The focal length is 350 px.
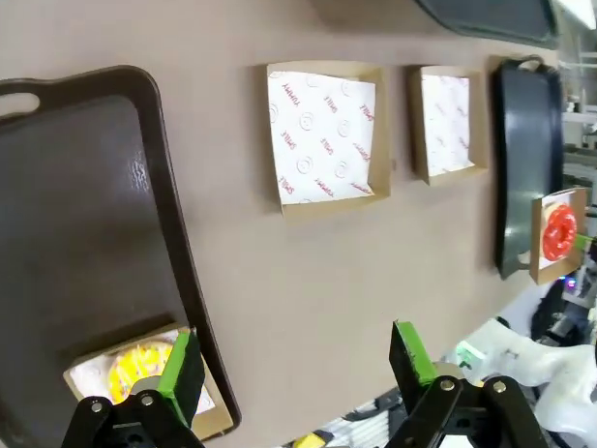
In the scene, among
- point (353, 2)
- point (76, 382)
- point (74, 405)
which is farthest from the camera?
point (353, 2)

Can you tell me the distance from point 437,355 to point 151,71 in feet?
1.934

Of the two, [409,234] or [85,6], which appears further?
[409,234]

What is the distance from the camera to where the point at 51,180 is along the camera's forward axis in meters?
0.240

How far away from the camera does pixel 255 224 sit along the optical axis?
339 mm

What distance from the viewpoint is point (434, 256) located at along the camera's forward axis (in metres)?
0.477

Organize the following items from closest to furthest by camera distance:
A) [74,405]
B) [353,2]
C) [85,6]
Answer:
[85,6], [74,405], [353,2]

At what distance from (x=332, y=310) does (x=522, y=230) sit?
17.39 inches

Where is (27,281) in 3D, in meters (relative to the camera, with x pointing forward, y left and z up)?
(0.242, 0.241, -0.050)

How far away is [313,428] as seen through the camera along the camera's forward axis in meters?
0.448

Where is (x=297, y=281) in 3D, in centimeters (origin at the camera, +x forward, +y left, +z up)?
(37.6, 0.1, -6.2)

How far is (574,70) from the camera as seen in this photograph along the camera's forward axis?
2.494 m

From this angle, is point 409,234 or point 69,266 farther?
point 409,234

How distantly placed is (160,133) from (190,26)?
0.344ft

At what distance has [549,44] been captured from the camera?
34.4 centimetres

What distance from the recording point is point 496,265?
560 mm

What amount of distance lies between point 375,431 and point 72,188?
860mm

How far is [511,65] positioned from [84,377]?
0.713 m

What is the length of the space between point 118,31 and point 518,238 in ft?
2.291

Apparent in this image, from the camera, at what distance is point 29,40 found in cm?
20.3

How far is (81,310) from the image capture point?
0.889 feet

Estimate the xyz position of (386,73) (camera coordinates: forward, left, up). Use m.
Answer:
(0.370, -0.101, 0.174)

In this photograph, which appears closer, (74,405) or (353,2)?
(74,405)
